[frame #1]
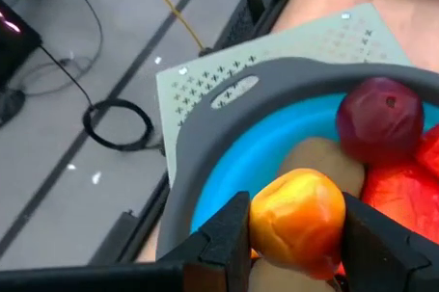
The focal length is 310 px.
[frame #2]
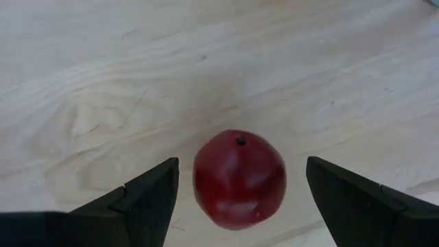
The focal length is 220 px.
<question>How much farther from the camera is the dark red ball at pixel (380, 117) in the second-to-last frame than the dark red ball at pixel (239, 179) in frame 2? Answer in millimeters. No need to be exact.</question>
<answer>63</answer>
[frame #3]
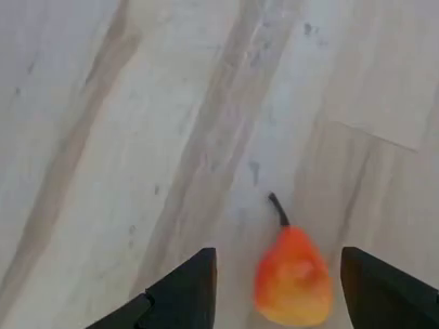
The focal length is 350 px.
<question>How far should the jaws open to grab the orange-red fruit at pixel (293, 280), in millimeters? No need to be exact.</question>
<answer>25</answer>
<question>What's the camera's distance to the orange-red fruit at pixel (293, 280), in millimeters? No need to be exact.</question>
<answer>117</answer>
